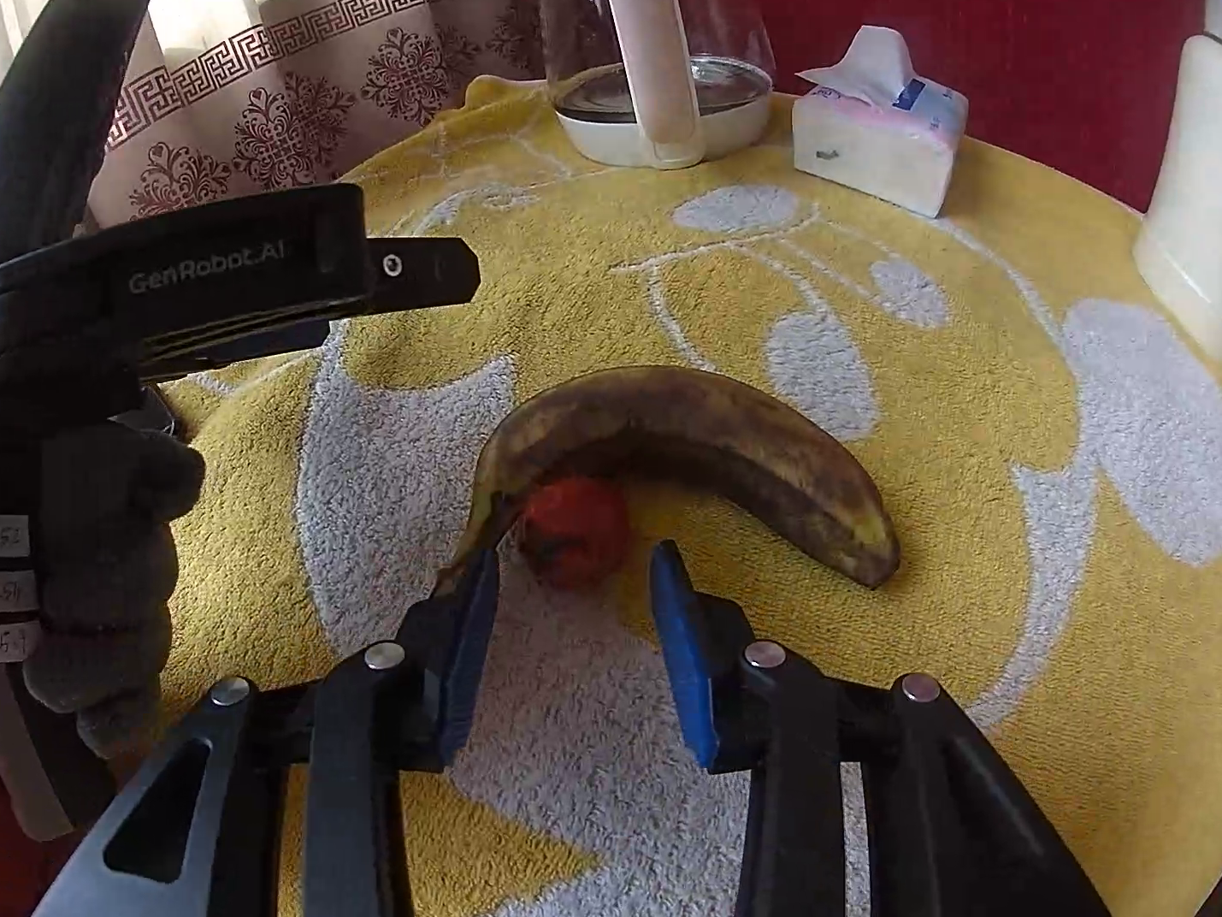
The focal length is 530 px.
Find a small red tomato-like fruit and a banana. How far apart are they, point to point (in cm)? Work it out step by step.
Small red tomato-like fruit: at (573, 527), depth ≈ 12.9 cm
Banana: at (705, 430), depth ≈ 13.1 cm
Difference across the image ≈ 4.2 cm
Depth difference = 13.1 − 12.9 = 0.2 cm
Straight-line distance = √(difference across the image² + depth difference²) = √(4.2² + 0.2²) = 4.2 cm
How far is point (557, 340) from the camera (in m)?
0.201
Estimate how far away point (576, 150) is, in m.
0.329
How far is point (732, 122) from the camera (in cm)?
26.3
